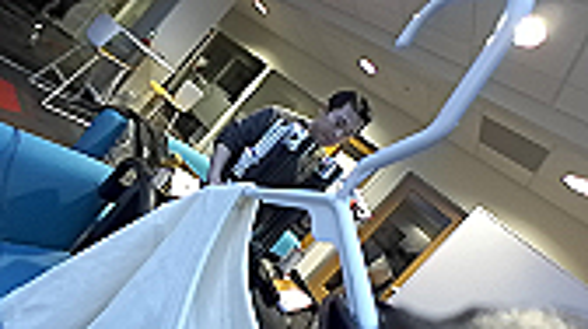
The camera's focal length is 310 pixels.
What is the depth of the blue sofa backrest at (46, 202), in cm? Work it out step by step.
Actual size ≈ 30.1 cm
Opposite edges: (40, 242), (56, 145)
Size in pixels = √((56 - 40)² + (242 - 145)²) = 98 px
Depth = focal length × actual size / size in pixels = 310 × 30.1 / 98 = 95.2 cm
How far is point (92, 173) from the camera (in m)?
1.013
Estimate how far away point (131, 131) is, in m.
1.821
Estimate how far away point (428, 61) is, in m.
2.732
